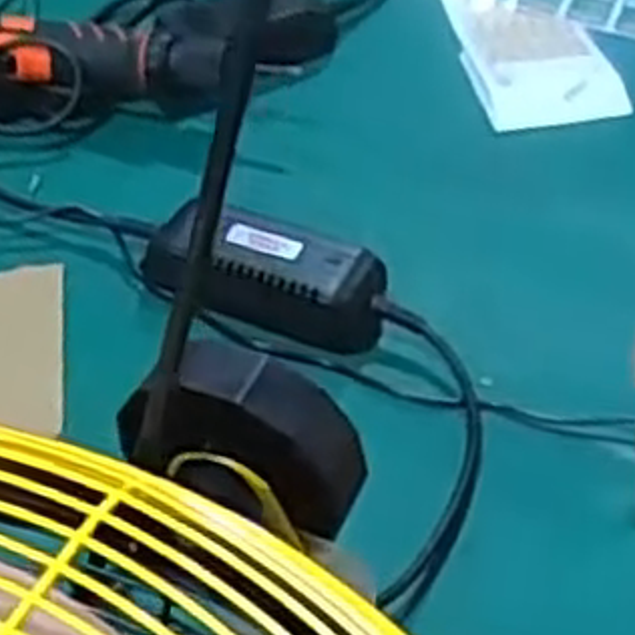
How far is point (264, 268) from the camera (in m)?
0.728
